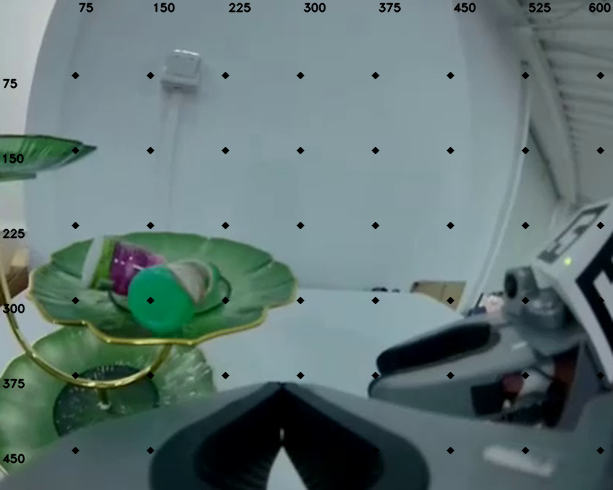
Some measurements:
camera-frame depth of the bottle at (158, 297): 97 millimeters
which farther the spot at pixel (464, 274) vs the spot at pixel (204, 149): The spot at pixel (464, 274)
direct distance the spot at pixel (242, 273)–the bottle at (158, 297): 118 millimeters
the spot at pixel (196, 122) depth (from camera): 487 millimeters
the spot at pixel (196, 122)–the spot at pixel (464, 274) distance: 1593 millimeters
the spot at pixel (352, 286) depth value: 863 millimeters
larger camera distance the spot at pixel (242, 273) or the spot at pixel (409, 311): The spot at pixel (409, 311)
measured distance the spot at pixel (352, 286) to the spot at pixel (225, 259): 695 millimeters
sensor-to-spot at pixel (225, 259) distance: 234 millimeters
